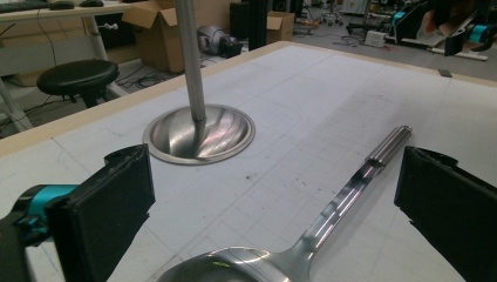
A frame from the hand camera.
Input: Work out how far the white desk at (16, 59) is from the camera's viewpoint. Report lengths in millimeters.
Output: 1486
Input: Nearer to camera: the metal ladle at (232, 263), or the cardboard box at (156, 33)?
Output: metal ladle
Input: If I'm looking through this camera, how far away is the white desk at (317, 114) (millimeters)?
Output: 389
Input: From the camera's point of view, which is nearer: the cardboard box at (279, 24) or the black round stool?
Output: black round stool
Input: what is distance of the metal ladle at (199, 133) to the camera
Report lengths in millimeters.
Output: 330
